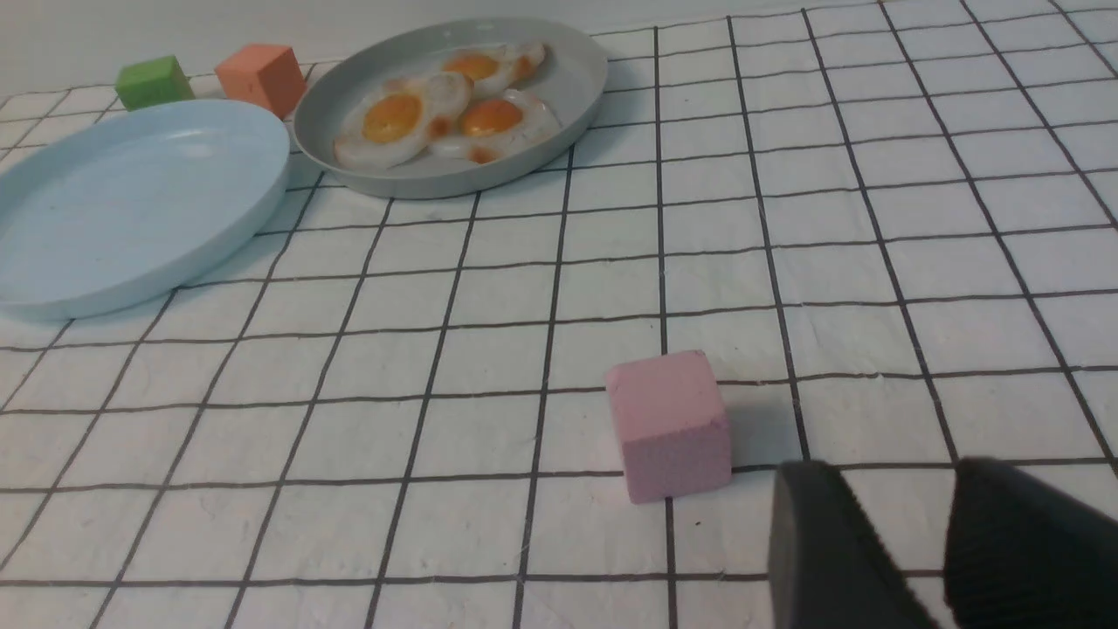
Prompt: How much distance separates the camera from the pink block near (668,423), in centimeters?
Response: 24.7 centimeters

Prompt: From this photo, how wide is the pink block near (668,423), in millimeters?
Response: 34 millimeters

